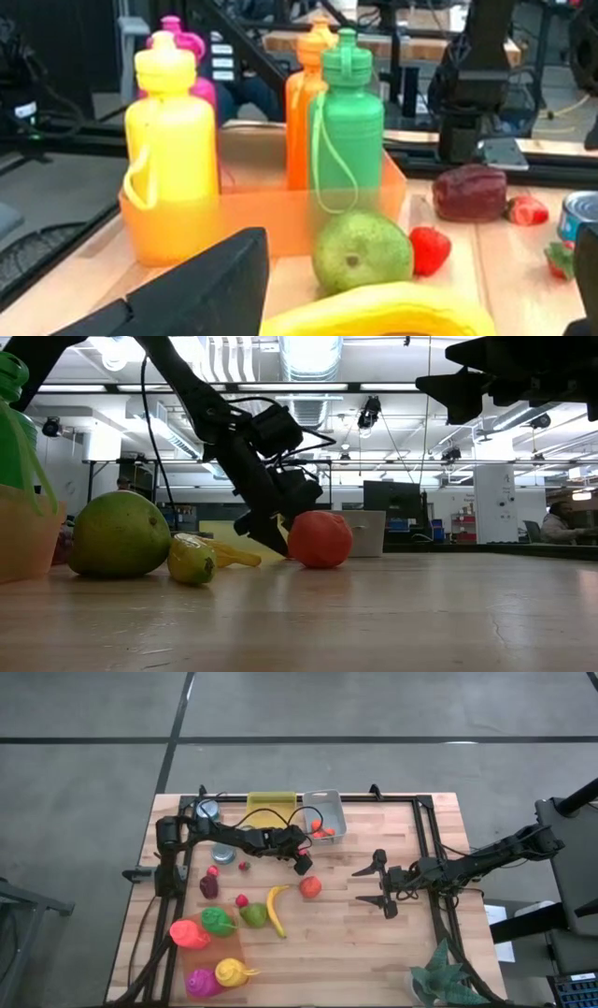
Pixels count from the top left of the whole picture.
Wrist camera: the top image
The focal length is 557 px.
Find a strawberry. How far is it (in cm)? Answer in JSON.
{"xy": [430, 251], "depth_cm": 48.8}
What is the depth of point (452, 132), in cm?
67.6
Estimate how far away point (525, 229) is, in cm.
58.0
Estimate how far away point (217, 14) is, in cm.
65.3
